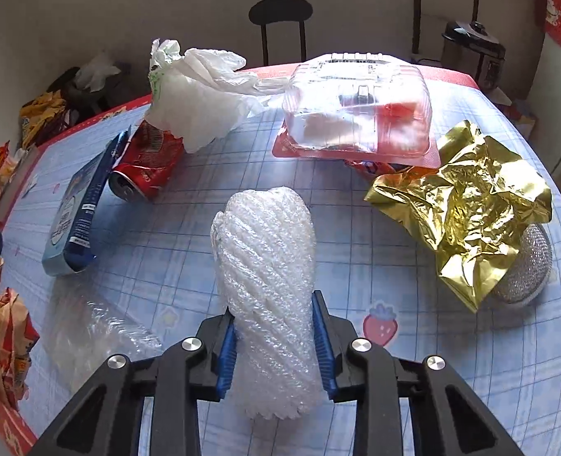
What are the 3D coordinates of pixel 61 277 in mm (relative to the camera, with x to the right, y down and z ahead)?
(-250, 56, 206)

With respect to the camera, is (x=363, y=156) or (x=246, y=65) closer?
(x=363, y=156)

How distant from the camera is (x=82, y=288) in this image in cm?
19.9

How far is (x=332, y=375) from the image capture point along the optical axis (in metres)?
0.069

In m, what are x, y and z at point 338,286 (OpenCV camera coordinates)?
(0.041, 0.041, 0.175)

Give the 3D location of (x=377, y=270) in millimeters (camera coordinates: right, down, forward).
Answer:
(71, 31, 174)

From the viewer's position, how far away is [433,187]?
161 millimetres

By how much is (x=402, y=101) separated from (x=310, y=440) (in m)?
0.254

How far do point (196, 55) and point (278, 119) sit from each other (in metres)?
0.123

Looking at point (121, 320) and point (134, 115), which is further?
point (134, 115)

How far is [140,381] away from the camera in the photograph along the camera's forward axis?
0.201ft

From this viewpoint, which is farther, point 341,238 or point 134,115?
point 134,115

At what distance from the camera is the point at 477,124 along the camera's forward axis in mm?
220

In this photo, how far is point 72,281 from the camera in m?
0.203

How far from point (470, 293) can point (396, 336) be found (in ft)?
0.190

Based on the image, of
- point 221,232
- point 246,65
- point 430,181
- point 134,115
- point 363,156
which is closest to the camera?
point 221,232

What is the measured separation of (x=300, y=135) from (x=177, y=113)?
120mm

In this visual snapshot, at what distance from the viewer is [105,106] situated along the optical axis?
944 millimetres

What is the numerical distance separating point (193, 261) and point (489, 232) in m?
0.234

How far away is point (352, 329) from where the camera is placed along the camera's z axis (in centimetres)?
9.1

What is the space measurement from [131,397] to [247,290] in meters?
0.064

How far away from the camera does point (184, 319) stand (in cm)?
18.3

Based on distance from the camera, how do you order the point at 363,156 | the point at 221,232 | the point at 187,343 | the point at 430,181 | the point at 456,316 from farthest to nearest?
the point at 363,156, the point at 430,181, the point at 456,316, the point at 221,232, the point at 187,343
